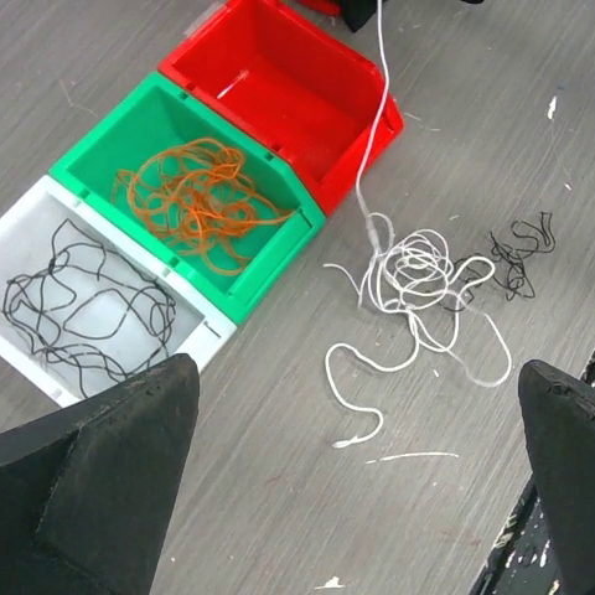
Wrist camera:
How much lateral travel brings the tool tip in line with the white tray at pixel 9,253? Left by 26.8 cm
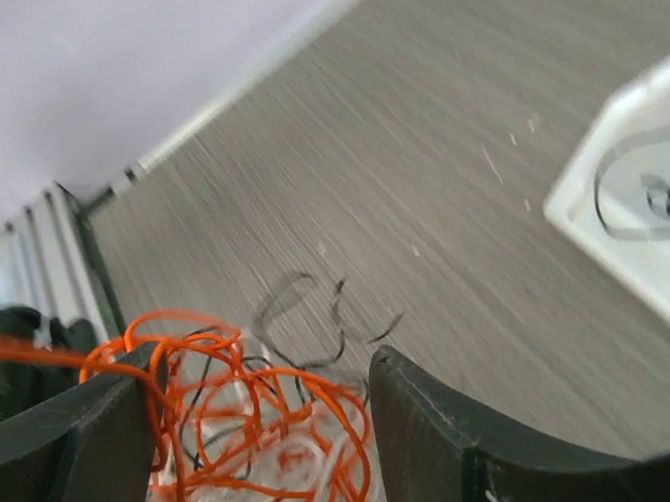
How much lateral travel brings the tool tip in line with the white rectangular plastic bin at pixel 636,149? Right by 17.8 cm
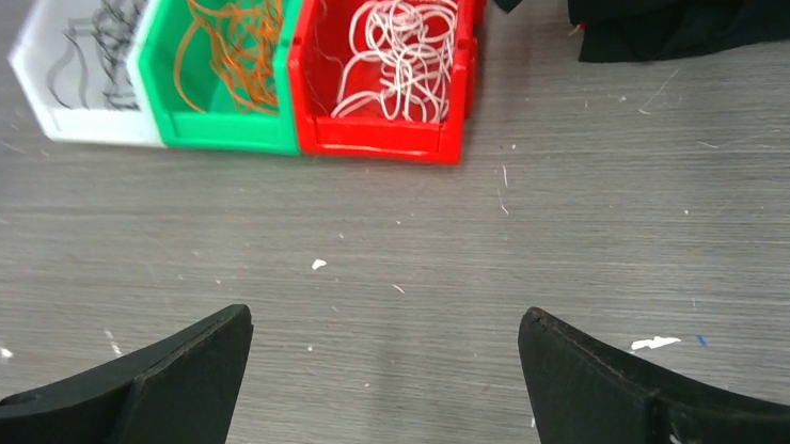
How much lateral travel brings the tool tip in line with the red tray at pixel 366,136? Left by 1.3 cm
